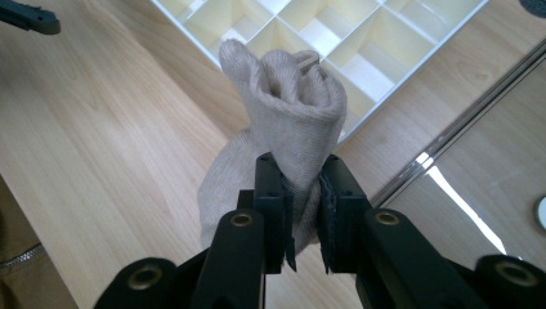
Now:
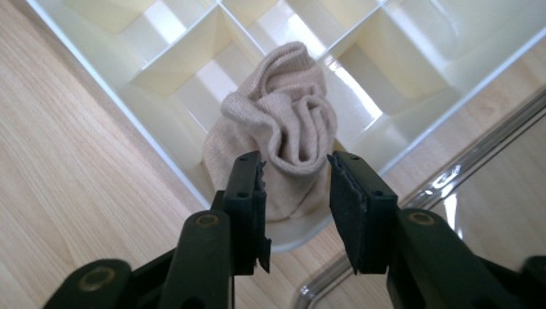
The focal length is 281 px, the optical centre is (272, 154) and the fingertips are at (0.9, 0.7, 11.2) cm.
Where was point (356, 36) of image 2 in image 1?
[368, 33]
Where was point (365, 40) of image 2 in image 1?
[375, 35]
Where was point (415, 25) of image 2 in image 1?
[415, 23]
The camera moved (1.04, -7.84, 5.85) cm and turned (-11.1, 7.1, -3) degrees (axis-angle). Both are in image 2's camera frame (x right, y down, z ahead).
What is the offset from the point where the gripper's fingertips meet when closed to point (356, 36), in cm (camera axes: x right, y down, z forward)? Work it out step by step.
Same point in image 1: (368, 33)
Lens distortion: small
With the camera's turn undone = (368, 33) rotated by (11.1, -7.1, 3) degrees = (347, -27)
Parallax in y = -27 − 36 = -63 px
Pixels from centre = -27 − 154 = -181 px
Depth = (focal length × move down − pixels from centre × move ahead) ÷ parallax = (281 × (-7.84) − (-181) × 5.85) ÷ (-63) = (-2203.04 − (-1058.85)) ÷ (-63) = -1144.19 ÷ (-63) = 18.2 cm
Right of the camera = (x − centre x) × depth ÷ focal length = (356 − 272) × 18.2 ÷ 281 = 5.4 cm
Down from the camera = (y − centre y) × depth ÷ focal length = (36 − 154) × 18.2 ÷ 281 = -7.6 cm
From the fingertips = (right, down, depth) − fingertips = (5.4, -7.6, 18.2) − (0.9, 0.7, 11.2) = (4.5, -8.3, 7.0) cm
If I closed now, would that point be between the fingertips? no
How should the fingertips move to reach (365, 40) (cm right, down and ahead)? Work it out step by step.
Same point in image 1: (375, 35)
Lens distortion: small
With the camera's turn undone = (375, 35) rotated by (11.1, -7.1, 3) degrees = (353, -24)
Parallax in y = -24 − 40 = -64 px
Pixels from centre = -24 − 154 = -178 px
Depth = (focal length × move down − pixels from centre × move ahead) ÷ parallax = (281 × (-7.84) − (-178) × 5.85) ÷ (-64) = (-2203.04 − (-1041.3)) ÷ (-64) = -1161.74 ÷ (-64) = 18.2 cm
Right of the camera = (x − centre x) × depth ÷ focal length = (365 − 272) × 18.2 ÷ 281 = 6.0 cm
Down from the camera = (y − centre y) × depth ÷ focal length = (40 − 154) × 18.2 ÷ 281 = -7.4 cm
From the fingertips = (right, down, depth) − fingertips = (6.0, -7.4, 18.2) − (0.9, 0.7, 11.2) = (5.1, -8.1, 7.0) cm
If I closed now, would that point be between the fingertips? no
